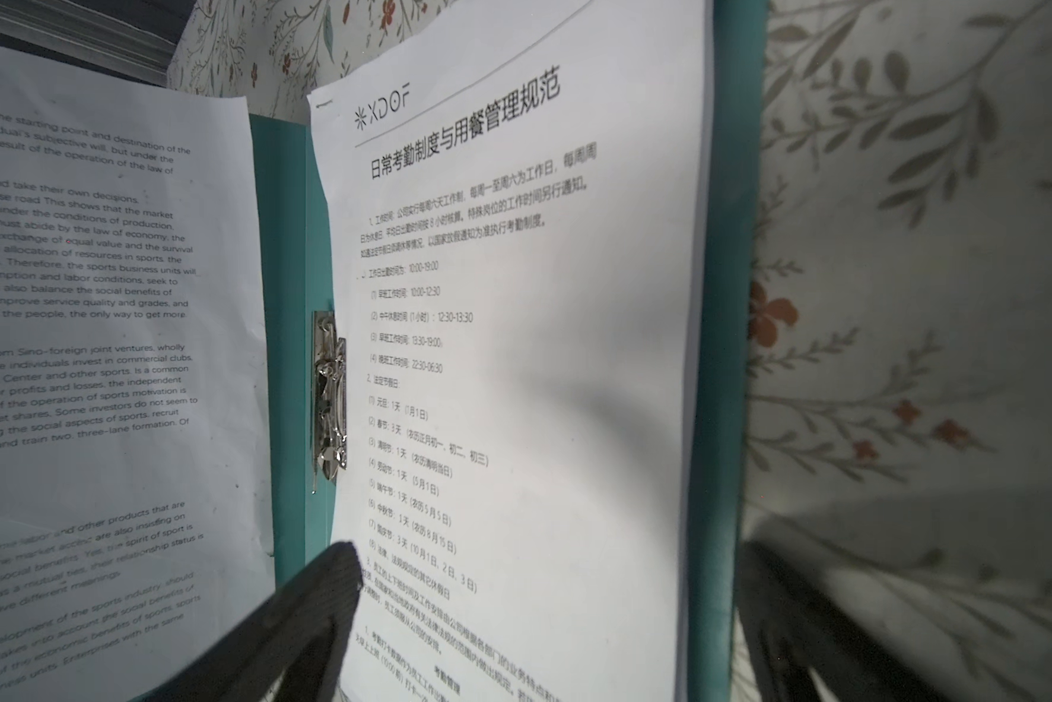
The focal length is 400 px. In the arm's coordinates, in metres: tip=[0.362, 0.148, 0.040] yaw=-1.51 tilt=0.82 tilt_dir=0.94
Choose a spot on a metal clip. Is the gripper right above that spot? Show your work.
Metal clip: pixel (330, 397)
Where the gripper would land: (594, 531)
Gap right in the picture ≈ -0.172 m
Gap up in the picture ≈ 0.022 m
Picture right, in the arm's axes = (cos(yaw), sin(yaw)) = (cos(-1.51), sin(-1.51)) = (0.061, -0.998)
Picture up, in the arm's axes = (-sin(yaw), cos(yaw)) = (0.998, 0.061)
Move = gap right · picture right + gap up · picture up = -0.172 · (0.061, -0.998) + 0.022 · (0.998, 0.061) = (0.011, 0.173) m
Goal = tip + move = (0.362, 0.148) + (0.011, 0.173) = (0.373, 0.321) m
Distance to move = √(0.011² + 0.173²) = 0.173 m
Lined up (within 0.02 m)? 0.173 ≥ 0.02, so no
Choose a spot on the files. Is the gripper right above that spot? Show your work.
Files: pixel (524, 328)
Where the gripper would land: (594, 531)
Gap right in the picture ≈ -0.024 m
Gap up in the picture ≈ 0.054 m
Picture right, in the arm's axes = (cos(yaw), sin(yaw)) = (cos(-1.51), sin(-1.51)) = (0.061, -0.998)
Picture up, in the arm's axes = (-sin(yaw), cos(yaw)) = (0.998, 0.061)
Move = gap right · picture right + gap up · picture up = -0.024 · (0.061, -0.998) + 0.054 · (0.998, 0.061) = (0.052, 0.027) m
Goal = tip + move = (0.362, 0.148) + (0.052, 0.027) = (0.414, 0.175) m
Distance to move = √(0.052² + 0.027²) = 0.059 m
Lined up (within 0.02 m)? 0.059 ≥ 0.02, so no
